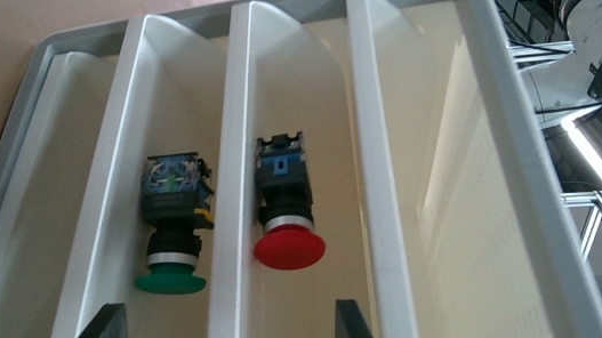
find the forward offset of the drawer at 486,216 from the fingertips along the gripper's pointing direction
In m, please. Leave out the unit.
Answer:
0.087
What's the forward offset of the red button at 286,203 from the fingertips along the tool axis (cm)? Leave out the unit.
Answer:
7.6
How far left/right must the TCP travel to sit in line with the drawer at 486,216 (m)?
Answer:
right 0.138
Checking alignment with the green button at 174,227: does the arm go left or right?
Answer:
left
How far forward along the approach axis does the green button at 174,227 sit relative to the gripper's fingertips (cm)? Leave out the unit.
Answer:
8.5
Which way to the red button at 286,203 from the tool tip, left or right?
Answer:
right
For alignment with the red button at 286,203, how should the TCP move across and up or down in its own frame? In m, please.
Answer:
right 0.024, then up 0.027
